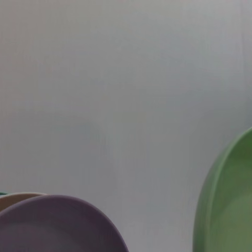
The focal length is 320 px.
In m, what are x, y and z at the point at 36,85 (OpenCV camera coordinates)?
(-0.123, -0.056, 0.434)

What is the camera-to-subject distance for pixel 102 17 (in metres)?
0.51

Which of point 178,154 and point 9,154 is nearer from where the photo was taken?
point 9,154

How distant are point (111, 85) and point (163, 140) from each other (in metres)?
0.13

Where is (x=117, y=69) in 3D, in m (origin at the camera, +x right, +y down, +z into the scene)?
(-0.014, -0.092, 0.518)

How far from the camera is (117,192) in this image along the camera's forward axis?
1.602 feet

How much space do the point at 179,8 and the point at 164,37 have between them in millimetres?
75

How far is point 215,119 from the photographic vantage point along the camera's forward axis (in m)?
0.65

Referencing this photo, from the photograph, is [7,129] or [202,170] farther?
[202,170]

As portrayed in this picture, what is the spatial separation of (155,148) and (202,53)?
23.2 cm

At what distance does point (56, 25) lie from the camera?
0.46 m

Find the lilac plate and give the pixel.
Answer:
(45, 226)

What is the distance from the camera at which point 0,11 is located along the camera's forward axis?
412 mm

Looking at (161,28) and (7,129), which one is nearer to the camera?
(7,129)

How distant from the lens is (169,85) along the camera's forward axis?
0.58m

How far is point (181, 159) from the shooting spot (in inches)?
22.77

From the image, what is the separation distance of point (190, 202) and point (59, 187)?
10.30 inches

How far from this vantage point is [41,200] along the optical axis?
25.3 centimetres
